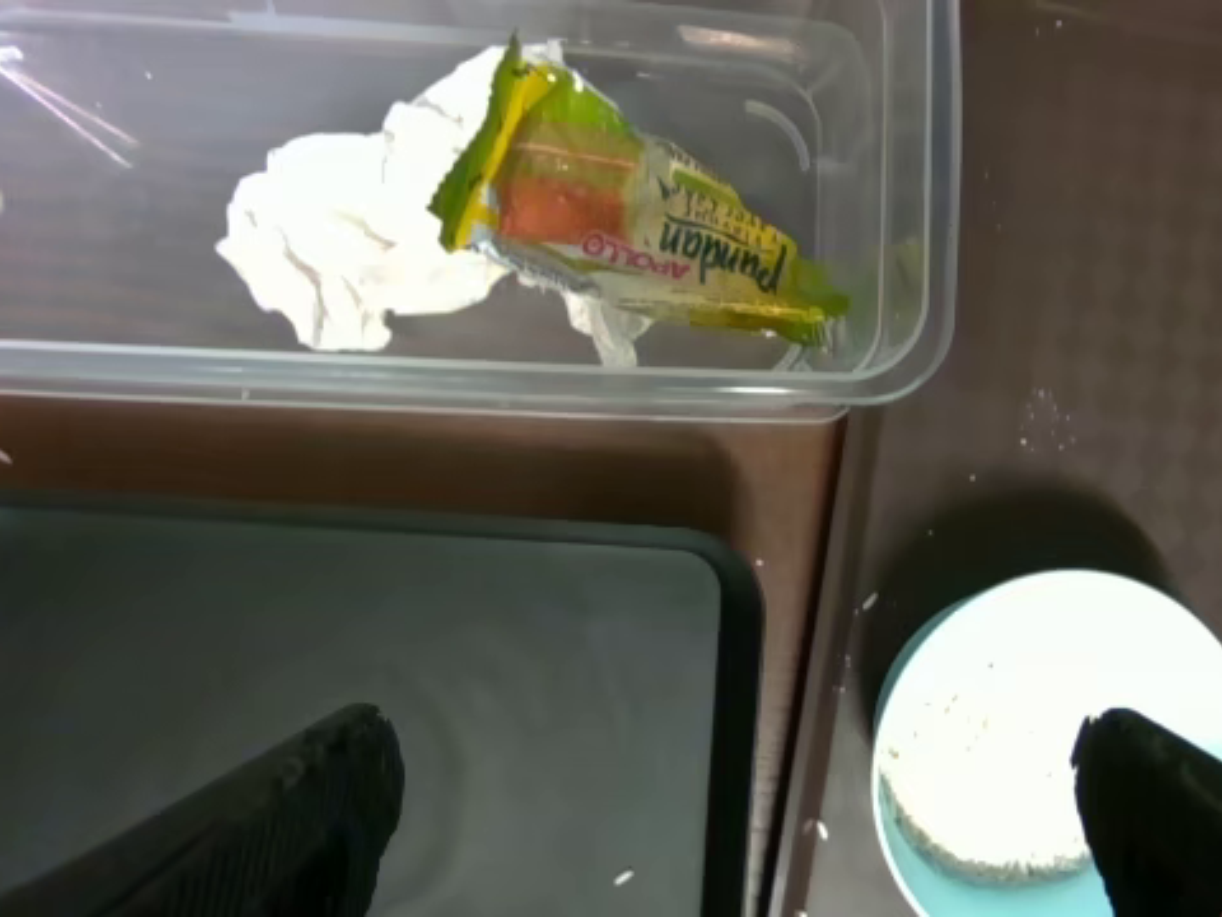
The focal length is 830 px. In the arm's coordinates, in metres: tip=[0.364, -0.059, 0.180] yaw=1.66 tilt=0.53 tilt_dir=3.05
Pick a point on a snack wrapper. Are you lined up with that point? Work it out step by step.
Snack wrapper: pixel (574, 194)
Where the gripper would land: (675, 594)
Gap right in the picture: about -0.031 m
Gap up in the picture: about 0.114 m
Picture right, in the arm's axes = (cos(yaw), sin(yaw)) = (cos(1.66), sin(1.66)) = (-0.089, 0.996)
Picture up, in the arm's axes = (-sin(yaw), cos(yaw)) = (-0.996, -0.089)
Move = gap right * picture right + gap up * picture up = -0.031 * (-0.089, 0.996) + 0.114 * (-0.996, -0.089) = (-0.111, -0.041) m
New position = tip + move = (0.364, -0.059) + (-0.111, -0.041) = (0.253, -0.100) m
Distance to move = sqrt((-0.111)^2 + (-0.041)^2) = 0.118 m
Lined up (within 0.02 m)? 0.118 >= 0.02, so no
